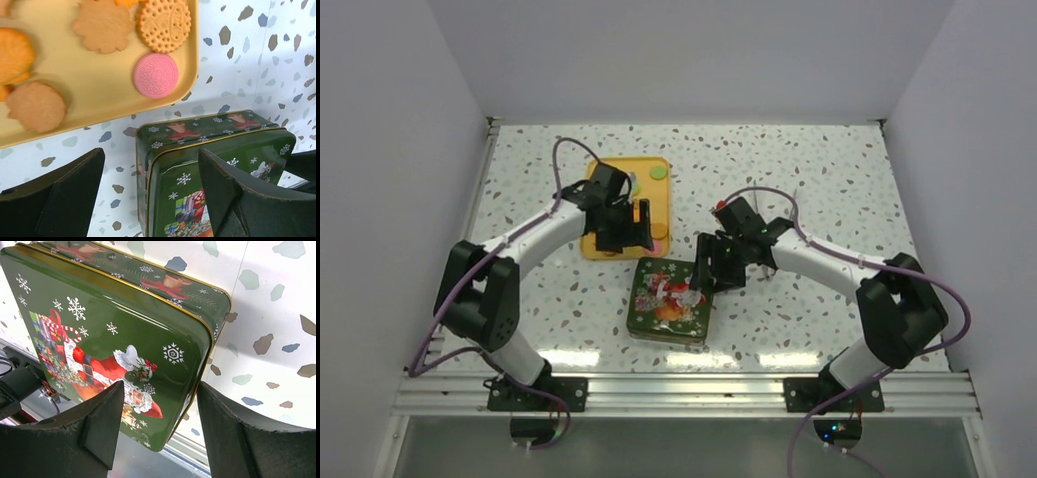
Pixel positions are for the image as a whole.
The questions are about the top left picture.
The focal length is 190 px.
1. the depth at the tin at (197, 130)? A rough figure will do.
About 20 centimeters.
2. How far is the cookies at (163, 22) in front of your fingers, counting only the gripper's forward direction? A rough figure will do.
About 9 centimeters.
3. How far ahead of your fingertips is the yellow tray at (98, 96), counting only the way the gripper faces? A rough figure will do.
About 6 centimeters.
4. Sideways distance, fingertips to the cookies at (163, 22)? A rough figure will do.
Right by 1 centimeter.
